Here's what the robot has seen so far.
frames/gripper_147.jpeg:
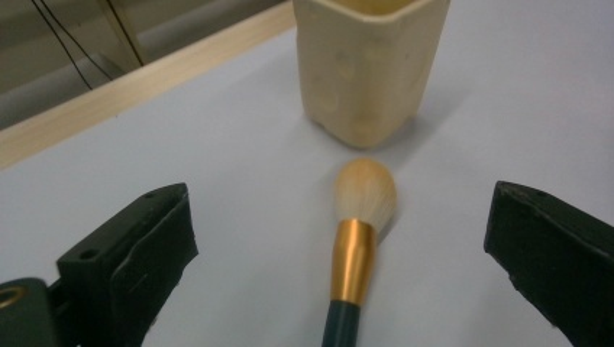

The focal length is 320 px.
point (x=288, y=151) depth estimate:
0.257 meters
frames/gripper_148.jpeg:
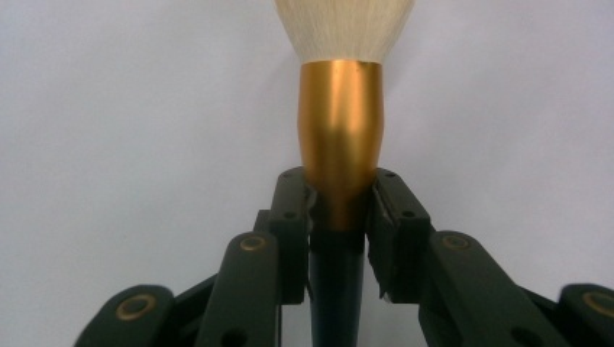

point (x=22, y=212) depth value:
0.125 meters
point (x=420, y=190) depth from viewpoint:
0.140 meters
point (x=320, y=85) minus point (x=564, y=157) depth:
-0.075 meters
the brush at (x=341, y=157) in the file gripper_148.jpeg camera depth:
0.076 meters
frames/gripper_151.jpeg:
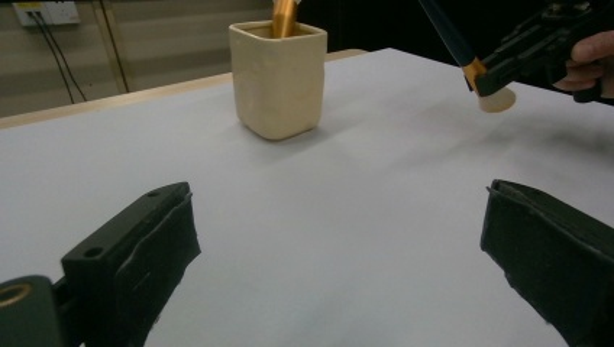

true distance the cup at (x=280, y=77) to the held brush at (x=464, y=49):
0.180 meters
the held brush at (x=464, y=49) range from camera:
0.302 meters
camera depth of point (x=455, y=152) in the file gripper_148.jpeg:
0.143 meters
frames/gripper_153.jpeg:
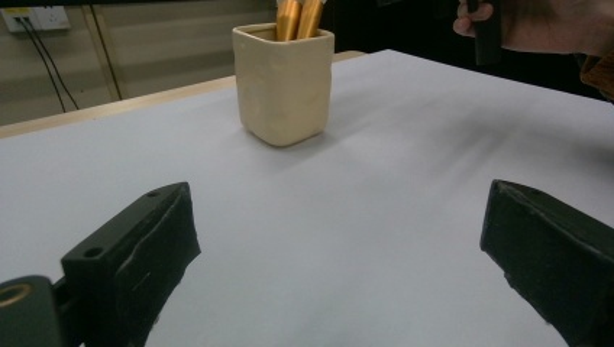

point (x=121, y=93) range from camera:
1.346 meters
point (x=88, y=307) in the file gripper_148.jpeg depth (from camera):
0.124 meters
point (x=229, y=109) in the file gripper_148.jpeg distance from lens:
0.135 meters
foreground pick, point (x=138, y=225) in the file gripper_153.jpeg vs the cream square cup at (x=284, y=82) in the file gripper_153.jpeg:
Point (x=138, y=225) in the file gripper_153.jpeg
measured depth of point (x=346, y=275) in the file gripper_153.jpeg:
0.206 meters
